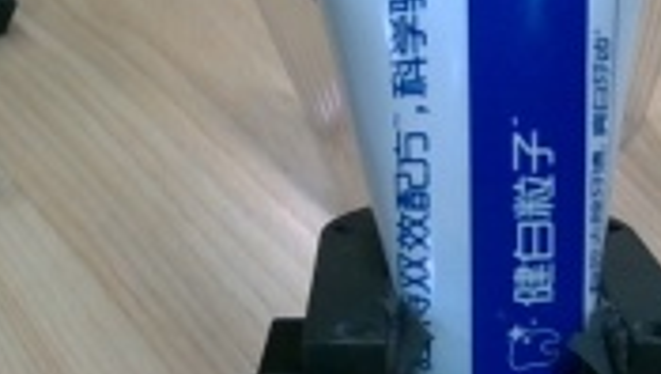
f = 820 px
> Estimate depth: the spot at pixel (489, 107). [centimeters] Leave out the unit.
7.3
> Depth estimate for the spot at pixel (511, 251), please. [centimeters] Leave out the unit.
7.6
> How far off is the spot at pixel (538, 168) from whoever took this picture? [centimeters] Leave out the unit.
7.4
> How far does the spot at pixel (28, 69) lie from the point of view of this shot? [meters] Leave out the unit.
0.354
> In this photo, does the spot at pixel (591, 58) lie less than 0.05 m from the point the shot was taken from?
No
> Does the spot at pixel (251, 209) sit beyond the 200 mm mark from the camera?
Yes
